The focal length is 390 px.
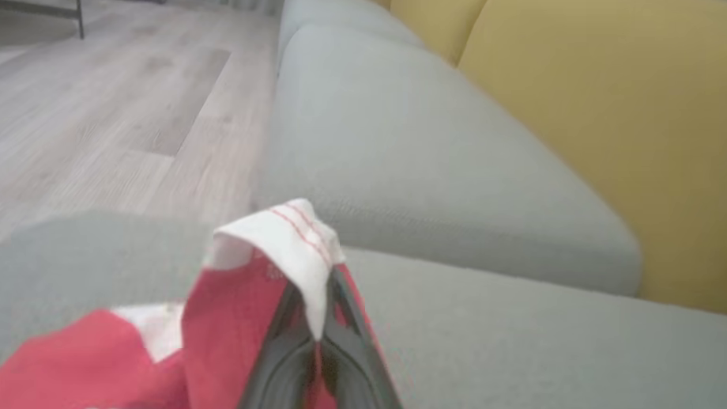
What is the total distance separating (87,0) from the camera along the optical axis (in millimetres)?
2216

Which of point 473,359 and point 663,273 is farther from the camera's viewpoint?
point 663,273

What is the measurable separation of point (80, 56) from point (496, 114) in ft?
5.20

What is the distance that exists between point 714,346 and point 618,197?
41.8 centimetres

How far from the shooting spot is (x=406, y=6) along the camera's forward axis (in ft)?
7.09

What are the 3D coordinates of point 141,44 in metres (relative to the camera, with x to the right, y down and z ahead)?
(-1.052, -0.763, 1.782)

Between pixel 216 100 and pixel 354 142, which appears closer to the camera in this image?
pixel 354 142

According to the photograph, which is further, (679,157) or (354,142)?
(679,157)

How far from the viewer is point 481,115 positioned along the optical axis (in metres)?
0.86

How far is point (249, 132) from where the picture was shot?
4.364ft

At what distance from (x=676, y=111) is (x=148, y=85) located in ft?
5.05

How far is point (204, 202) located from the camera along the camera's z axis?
3.051 feet

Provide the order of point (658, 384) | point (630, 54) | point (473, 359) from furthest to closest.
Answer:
point (630, 54) → point (658, 384) → point (473, 359)

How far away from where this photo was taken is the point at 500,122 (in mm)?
866

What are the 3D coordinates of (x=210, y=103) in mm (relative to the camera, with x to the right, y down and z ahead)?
(-575, -382, 1440)

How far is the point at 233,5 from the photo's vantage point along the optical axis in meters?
3.19

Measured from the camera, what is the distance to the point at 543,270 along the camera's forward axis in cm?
54.6

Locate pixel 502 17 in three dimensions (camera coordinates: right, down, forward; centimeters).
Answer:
(40.9, -55.7, 126.3)

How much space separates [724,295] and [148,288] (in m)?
0.75

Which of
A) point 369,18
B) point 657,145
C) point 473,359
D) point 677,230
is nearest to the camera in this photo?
point 473,359

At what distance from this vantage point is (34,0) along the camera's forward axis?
197.6 centimetres

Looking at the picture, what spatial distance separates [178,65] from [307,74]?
45.12 inches

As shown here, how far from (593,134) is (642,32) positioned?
192 millimetres
